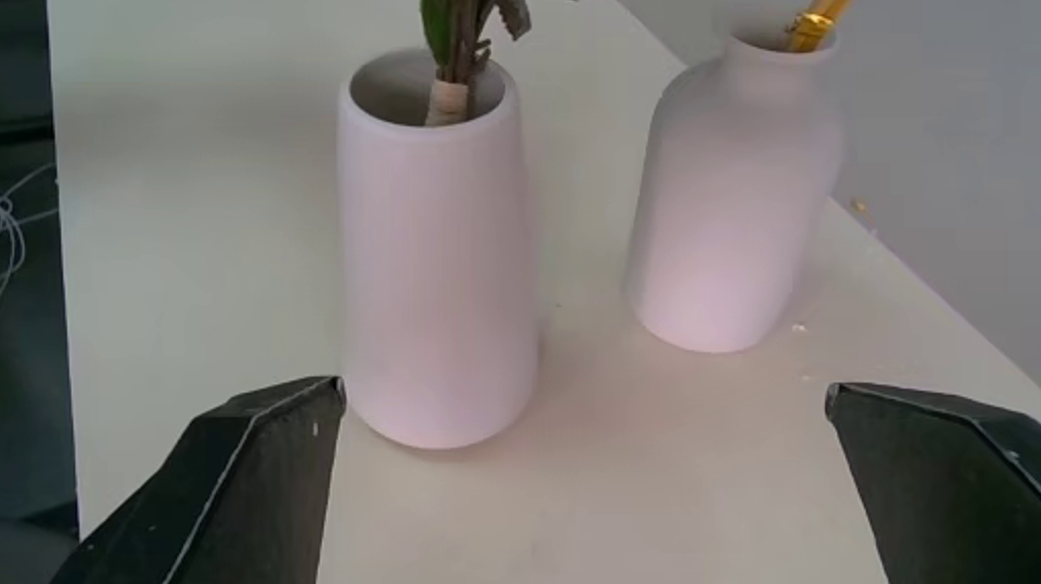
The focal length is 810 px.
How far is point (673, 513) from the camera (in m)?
0.30
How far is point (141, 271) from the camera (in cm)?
37.9
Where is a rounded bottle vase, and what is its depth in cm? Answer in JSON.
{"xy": [728, 194], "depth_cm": 28.8}
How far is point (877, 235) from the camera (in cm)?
43.1
